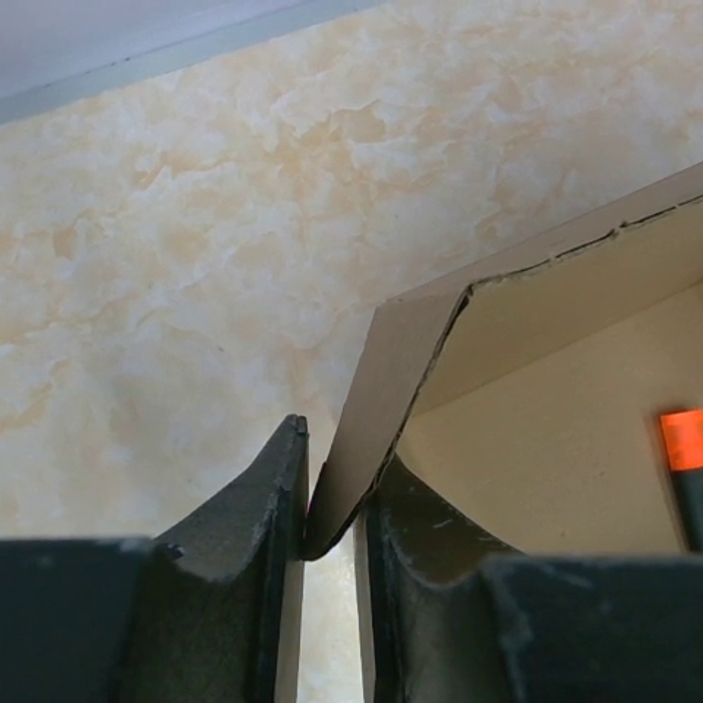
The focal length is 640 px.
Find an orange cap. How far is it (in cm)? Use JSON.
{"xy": [687, 435], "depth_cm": 36.1}
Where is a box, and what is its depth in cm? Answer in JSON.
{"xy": [696, 328], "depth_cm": 39.3}
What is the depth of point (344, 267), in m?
0.392
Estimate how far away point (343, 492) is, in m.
0.113
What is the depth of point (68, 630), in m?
0.031
